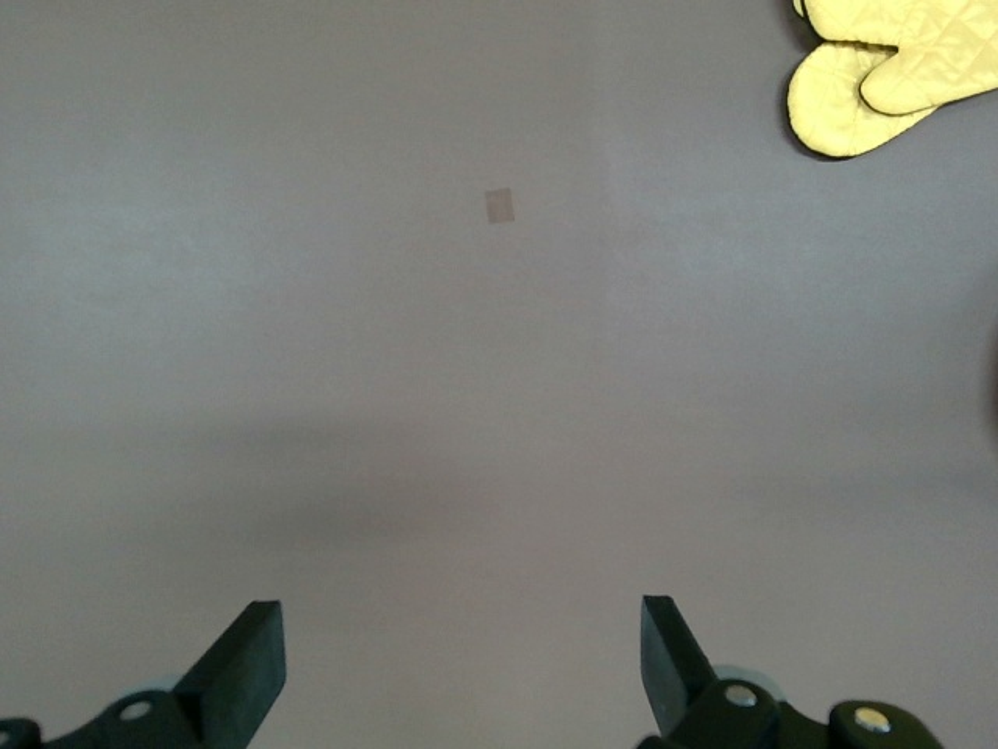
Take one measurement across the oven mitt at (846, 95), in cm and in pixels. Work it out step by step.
Physical span ≈ 10.0 cm
Opposite edges: (815, 48), (879, 144)
Span in pixels = √((879 - 815)² + (144 - 48)²) = 115 px
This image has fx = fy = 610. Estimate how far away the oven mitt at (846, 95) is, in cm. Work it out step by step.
Depth = focal length · physical span / span in pixels = 610 · 10.0 / 115 = 53.0 cm
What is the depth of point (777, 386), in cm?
56.3
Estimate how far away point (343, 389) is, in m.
0.576
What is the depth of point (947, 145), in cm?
53.3
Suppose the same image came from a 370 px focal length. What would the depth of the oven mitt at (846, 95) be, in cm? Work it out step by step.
Depth = focal length · physical span / span in pixels = 370 · 10.0 / 115 = 32.2 cm
